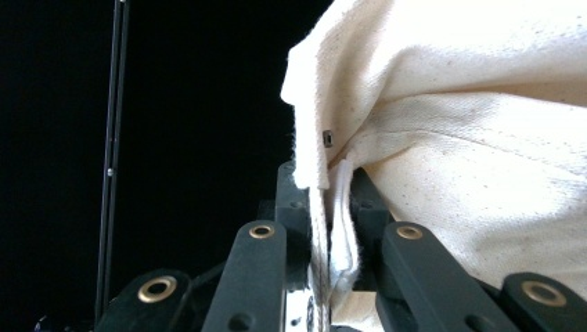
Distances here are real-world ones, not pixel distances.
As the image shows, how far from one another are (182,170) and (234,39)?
0.51 meters

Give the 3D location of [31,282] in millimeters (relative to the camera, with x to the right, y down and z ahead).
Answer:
(-859, 385, 981)

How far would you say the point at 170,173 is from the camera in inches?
42.42

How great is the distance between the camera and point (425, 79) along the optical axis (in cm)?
12.0

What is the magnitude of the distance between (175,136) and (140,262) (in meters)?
0.49

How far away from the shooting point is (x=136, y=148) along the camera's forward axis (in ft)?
3.29

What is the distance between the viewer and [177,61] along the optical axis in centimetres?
99.7

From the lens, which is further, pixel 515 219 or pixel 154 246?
pixel 154 246

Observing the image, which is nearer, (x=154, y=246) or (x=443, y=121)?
(x=443, y=121)

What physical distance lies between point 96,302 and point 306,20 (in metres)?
1.32

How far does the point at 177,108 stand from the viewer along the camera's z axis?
3.390 ft

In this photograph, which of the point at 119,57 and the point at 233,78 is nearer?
the point at 119,57

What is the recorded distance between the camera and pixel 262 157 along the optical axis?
1222 millimetres

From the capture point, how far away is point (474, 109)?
0.385ft

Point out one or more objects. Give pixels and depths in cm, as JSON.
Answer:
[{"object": "cloth", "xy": [485, 139], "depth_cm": 12.0}]

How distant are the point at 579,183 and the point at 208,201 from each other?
1153mm

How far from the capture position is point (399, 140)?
5.35 inches

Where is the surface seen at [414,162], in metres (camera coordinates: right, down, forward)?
(0.055, -0.001, 0.137)
